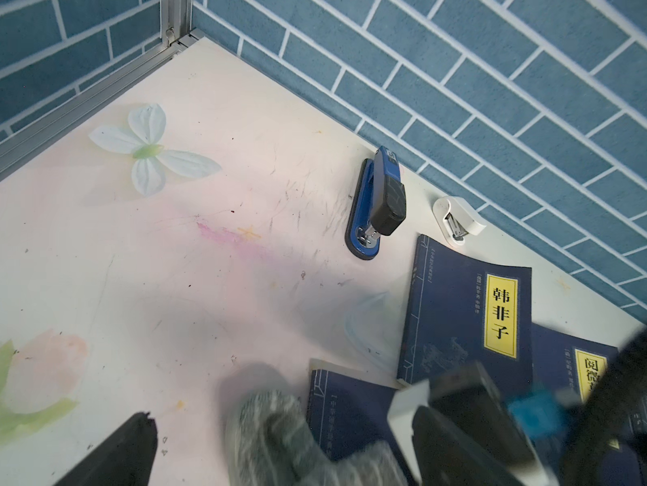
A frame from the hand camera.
- Give the fingertip-relative position of the cloth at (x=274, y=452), gripper frame. Round it. Don't use digits.
- one centimetre to the left; ten centimetres down; four centimetres forward
- Is the book at (x=468, y=314) right of the gripper or left of it?
- right
- Report the distance the small white stapler lies ahead of the fingertips along the gripper's heading. Round it. Don't use digits.
- twenty-eight centimetres
